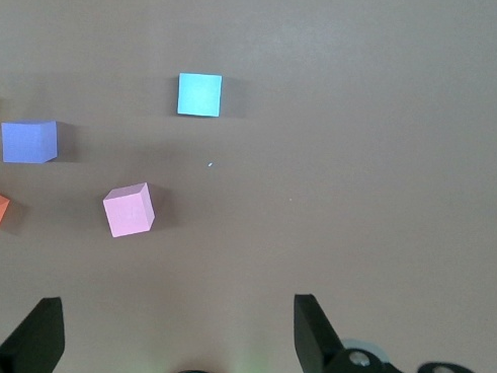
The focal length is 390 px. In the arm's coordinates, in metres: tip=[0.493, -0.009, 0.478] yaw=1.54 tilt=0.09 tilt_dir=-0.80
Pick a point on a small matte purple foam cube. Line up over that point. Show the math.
Small matte purple foam cube: at (127, 204)
Going straight down, the gripper lands at: (213, 144)
Error right in the picture ≈ -0.128 m
Error up in the picture ≈ -0.082 m
Picture right, in the arm's axes = (cos(yaw), sin(yaw)) = (cos(1.54), sin(1.54)) = (0.031, 1.000)
Picture up, in the arm's axes = (-sin(yaw), cos(yaw)) = (-1.000, 0.031)
Move = error right * picture right + error up * picture up = -0.128 * (0.031, 1.000) + (-0.082) * (-1.000, 0.031) = (0.078, -0.131) m
New position = tip + move = (0.493, -0.009) + (0.078, -0.131) = (0.571, -0.140) m
Distance to move = sqrt(0.078^2 + (-0.131)^2) = 0.152 m
Lined up to begin with (within 0.02 m)? 0.152 >= 0.02, so no
